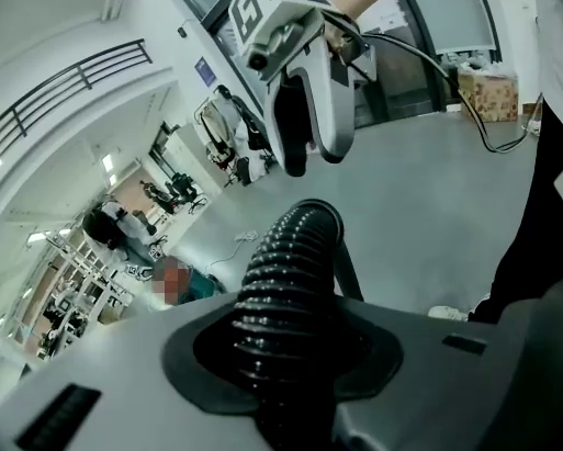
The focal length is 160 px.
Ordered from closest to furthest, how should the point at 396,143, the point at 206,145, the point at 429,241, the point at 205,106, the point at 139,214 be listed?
the point at 429,241, the point at 396,143, the point at 205,106, the point at 206,145, the point at 139,214

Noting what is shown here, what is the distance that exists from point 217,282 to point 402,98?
10.152ft

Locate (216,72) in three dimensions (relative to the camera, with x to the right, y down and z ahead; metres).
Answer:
(-1.048, -2.448, 1.949)

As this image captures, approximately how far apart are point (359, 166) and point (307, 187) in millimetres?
585

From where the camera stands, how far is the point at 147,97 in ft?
6.78

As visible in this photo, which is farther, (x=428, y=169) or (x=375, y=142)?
(x=375, y=142)

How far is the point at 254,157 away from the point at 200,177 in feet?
6.13

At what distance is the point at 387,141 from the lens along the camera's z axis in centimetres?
159.7

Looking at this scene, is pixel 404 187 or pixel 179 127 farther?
pixel 179 127

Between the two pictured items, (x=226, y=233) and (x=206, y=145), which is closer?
(x=226, y=233)

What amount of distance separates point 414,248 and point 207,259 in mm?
1873

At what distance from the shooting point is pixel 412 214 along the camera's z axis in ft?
3.03

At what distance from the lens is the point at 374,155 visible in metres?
1.55

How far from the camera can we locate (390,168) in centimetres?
129.4

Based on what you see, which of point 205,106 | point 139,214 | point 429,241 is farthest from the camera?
point 139,214

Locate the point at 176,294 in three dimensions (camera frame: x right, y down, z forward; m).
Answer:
(-0.739, 0.503, 1.029)

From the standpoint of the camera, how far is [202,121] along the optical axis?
2.39 meters

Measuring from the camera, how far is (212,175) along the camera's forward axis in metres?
3.54

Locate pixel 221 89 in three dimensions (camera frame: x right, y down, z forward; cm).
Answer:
(-92.0, -206.0, 197.1)

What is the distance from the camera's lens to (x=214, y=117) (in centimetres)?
223.5

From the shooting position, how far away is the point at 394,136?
1.59 m

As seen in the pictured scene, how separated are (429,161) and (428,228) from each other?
29.07 inches

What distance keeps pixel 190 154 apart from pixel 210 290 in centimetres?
322.4
